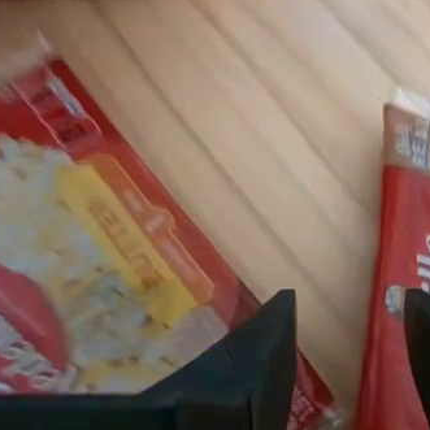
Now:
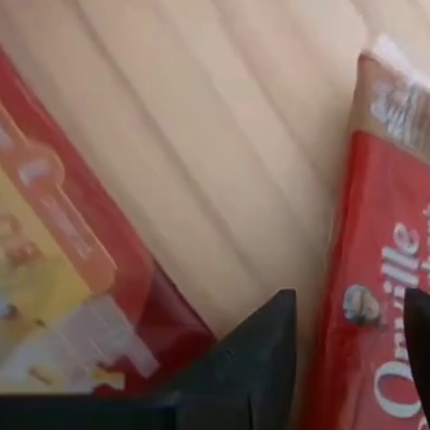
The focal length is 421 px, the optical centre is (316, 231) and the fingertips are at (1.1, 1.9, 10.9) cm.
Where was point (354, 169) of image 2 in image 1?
[386, 196]
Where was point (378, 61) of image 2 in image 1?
[398, 109]
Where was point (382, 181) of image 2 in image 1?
[411, 202]
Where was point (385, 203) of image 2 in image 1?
[415, 219]
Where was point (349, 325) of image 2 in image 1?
[392, 319]
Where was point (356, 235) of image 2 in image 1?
[392, 247]
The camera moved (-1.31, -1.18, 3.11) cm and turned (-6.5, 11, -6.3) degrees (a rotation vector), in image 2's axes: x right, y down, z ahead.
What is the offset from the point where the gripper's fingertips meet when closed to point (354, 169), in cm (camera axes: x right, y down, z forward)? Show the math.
In image 1: (386, 196)
Lens distortion: small
With the camera's turn undone = (386, 196) rotated by (6.5, -11, 6.3) degrees = (311, 152)
Shift in x = 311 − 354 = -43 px
Pixels from centre = 311 − 316 = -5 px
Depth = (focal length × move right − pixels from centre × move ahead) / shift = (421 × (-1.31) − (-5) × 3.11) / (-43) = (-551.51 − (-15.55)) / (-43) = -535.96 / (-43) = 12.5 cm
Right of the camera = (x − centre x) × depth / focal length = (354 − 316) × 12.5 / 421 = 1.1 cm
Down from the camera = (y − centre y) × depth / focal length = (169 − 231) × 12.5 / 421 = -1.8 cm
Offset = (right, down, depth) − fingertips = (1.1, -1.8, 12.5) − (1.1, 1.9, 10.9) = (0.0, -3.7, 1.6) cm
Between the fingers? no
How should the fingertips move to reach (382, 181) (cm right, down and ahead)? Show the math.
In image 1: (411, 202)
Lens distortion: small
With the camera's turn undone = (411, 202) rotated by (6.5, -11, 6.3) degrees = (335, 161)
Shift in x = 335 − 382 = -47 px
Pixels from centre = 335 − 316 = 19 px
Depth = (focal length × move right − pixels from centre × move ahead) / shift = (421 × (-1.31) − 19 × 3.11) / (-47) = (-551.51 − 59.09) / (-47) = -610.6 / (-47) = 13.0 cm
Right of the camera = (x − centre x) × depth / focal length = (382 − 316) × 13.0 / 421 = 2.0 cm
Down from the camera = (y − centre y) × depth / focal length = (181 − 231) × 13.0 / 421 = -1.5 cm
Offset = (right, down, depth) − fingertips = (2.0, -1.5, 13.0) − (1.1, 1.9, 10.9) = (0.9, -3.4, 2.1) cm
Between the fingers? no
